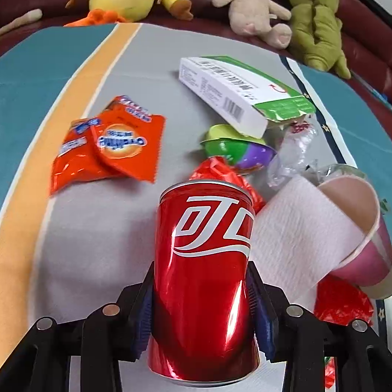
### Test: the red soda can near 203,268 width greater than 0.08 m? Answer yes or no.
no

